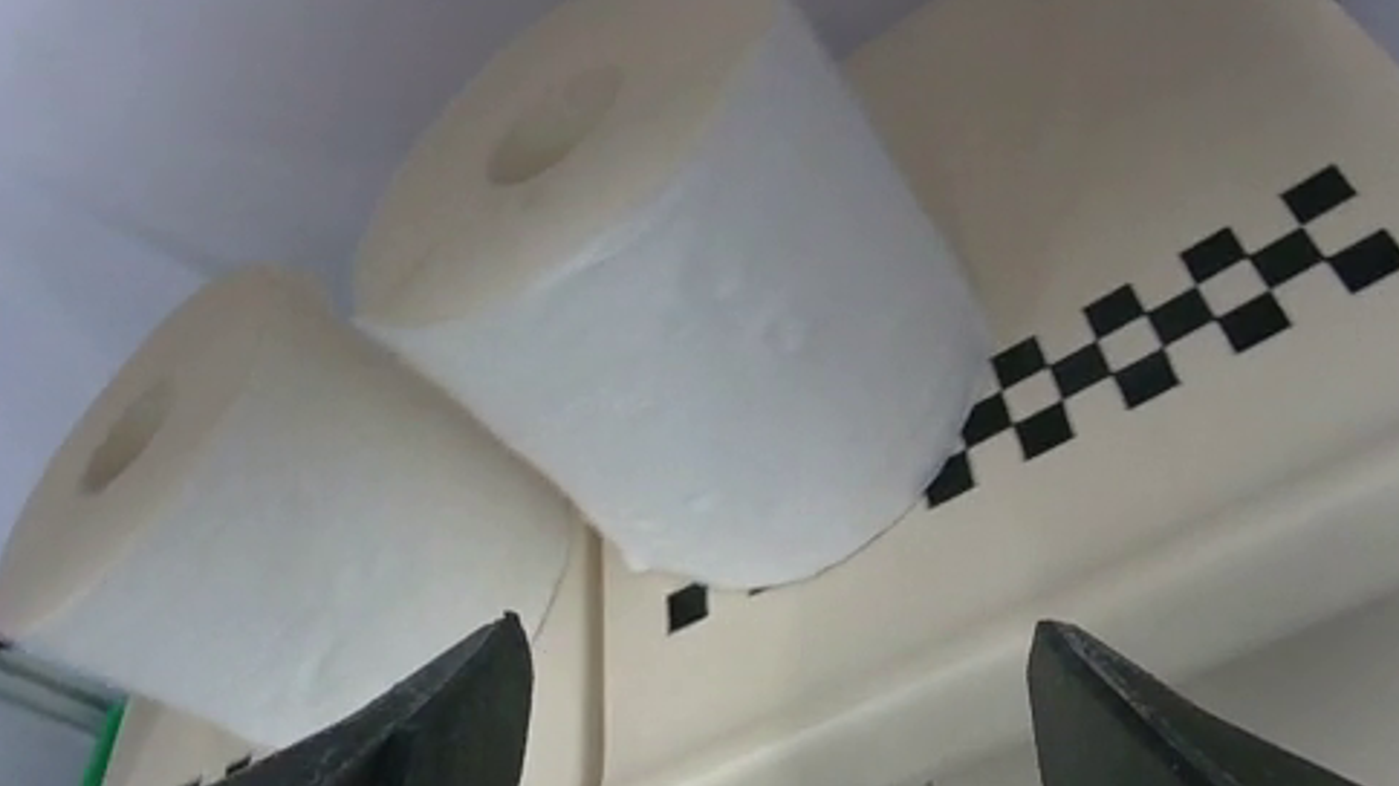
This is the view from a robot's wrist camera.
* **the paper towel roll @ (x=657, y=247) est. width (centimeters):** 10.0
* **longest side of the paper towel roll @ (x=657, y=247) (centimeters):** 14.3
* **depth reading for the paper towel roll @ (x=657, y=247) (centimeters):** 20.1
